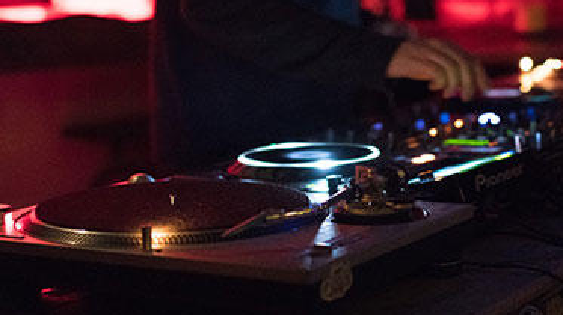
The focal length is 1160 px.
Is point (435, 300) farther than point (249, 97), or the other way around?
point (249, 97)

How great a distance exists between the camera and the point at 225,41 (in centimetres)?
145

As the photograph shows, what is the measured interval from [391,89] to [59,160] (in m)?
1.09

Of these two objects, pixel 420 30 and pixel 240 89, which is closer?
pixel 240 89

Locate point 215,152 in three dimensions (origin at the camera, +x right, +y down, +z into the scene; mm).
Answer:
(-97, -7, 1708)

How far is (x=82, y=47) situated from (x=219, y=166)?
4.99 ft

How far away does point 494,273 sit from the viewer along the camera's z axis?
1104 mm

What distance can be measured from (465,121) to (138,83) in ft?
5.12

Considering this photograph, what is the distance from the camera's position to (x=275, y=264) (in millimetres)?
867

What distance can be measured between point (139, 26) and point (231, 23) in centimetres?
148

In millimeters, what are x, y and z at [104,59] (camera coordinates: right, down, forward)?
(-425, -237, 2828)

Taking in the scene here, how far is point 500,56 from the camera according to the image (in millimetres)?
3223

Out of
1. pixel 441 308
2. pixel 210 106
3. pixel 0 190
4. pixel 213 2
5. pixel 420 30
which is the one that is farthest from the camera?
pixel 420 30

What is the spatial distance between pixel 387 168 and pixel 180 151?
2.36 feet

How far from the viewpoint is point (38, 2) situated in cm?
268

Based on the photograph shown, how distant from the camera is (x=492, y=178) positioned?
1.21 metres

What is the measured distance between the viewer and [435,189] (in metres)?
1.13

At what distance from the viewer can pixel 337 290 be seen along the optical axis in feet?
2.92

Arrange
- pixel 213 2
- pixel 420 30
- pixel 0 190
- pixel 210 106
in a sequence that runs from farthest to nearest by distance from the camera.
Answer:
pixel 420 30
pixel 0 190
pixel 210 106
pixel 213 2

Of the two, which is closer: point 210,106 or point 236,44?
point 236,44

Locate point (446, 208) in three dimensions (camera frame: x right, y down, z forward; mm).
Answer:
(151, 47, 1055)

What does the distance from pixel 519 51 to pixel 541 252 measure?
216 cm

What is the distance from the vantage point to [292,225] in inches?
38.5
